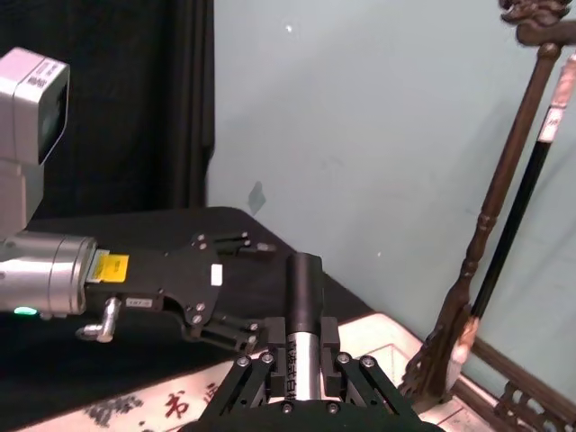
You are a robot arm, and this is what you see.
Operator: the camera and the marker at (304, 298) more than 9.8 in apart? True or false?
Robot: false
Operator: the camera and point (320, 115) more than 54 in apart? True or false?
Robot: false
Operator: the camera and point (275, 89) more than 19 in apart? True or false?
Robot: true
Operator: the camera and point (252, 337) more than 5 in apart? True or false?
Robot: true
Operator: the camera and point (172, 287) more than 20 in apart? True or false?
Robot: false
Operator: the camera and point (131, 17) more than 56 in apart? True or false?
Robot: false
